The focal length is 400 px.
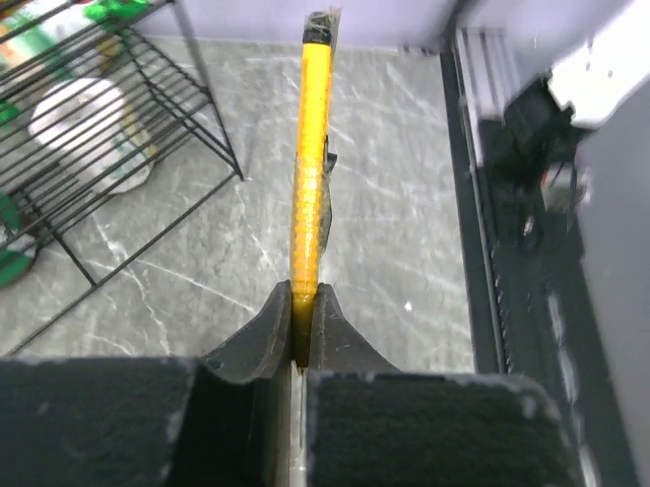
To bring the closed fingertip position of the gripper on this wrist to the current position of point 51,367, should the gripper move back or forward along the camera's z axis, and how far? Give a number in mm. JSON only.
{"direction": "back", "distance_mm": 115}

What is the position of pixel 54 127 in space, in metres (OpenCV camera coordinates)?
(-0.283, -0.125, 0.412)

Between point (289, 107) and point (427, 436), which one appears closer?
point (427, 436)

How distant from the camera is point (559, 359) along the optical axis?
1.462 ft

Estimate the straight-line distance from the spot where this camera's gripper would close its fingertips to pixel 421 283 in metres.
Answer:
0.355

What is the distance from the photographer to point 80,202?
19.83 inches

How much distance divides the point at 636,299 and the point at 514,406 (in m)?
0.580

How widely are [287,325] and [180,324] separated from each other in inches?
15.12

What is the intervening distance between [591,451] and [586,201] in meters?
0.312

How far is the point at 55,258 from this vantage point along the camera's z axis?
47.4 centimetres

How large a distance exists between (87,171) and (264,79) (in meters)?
0.290

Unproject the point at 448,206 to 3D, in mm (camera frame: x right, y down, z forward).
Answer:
(165, -52, 526)

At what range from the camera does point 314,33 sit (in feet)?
0.410

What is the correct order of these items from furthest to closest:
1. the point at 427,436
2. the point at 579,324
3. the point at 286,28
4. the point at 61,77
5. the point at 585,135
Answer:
the point at 286,28 → the point at 61,77 → the point at 579,324 → the point at 585,135 → the point at 427,436

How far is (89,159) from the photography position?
0.431 metres

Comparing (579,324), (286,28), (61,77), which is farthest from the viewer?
(286,28)

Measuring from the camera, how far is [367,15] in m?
0.632

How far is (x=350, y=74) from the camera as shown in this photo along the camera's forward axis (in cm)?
61.5

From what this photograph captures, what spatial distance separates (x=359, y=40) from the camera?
2.129ft

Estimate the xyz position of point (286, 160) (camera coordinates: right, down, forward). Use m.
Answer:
(-0.050, -0.117, 0.544)

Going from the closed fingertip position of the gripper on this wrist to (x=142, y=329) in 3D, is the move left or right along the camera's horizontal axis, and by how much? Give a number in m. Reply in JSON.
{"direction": "left", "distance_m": 0.198}

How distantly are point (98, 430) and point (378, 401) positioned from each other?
0.022 metres

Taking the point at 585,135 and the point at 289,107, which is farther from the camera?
the point at 289,107

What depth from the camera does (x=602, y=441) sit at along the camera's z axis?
413mm

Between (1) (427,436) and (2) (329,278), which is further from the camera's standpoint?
(2) (329,278)

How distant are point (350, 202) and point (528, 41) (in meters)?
0.441

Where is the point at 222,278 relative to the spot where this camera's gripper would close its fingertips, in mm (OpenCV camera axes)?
(-114, 21, 323)
